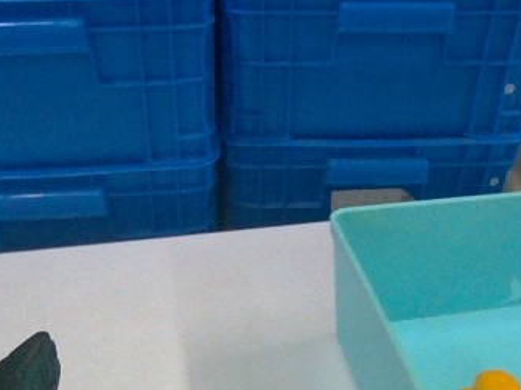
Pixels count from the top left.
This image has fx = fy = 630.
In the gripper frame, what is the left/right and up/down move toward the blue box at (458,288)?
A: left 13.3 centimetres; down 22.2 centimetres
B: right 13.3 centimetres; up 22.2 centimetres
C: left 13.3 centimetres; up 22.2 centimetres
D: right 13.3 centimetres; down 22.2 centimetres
D
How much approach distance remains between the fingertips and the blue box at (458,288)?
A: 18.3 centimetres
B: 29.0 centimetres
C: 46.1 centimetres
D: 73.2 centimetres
B
